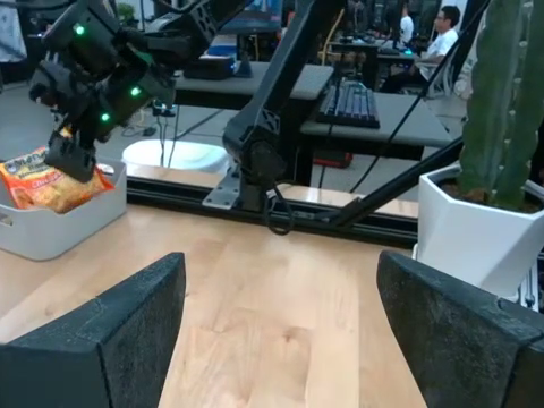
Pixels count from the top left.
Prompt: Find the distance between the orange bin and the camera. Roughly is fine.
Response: I can't find the orange bin in this picture.

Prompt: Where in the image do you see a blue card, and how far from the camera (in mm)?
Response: I can't tell, because I don't see any blue card.

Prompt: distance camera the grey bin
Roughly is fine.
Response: Roughly 456 millimeters from the viewpoint.

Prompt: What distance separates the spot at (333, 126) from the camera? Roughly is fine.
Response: It's roughly 904 millimeters from the lens.

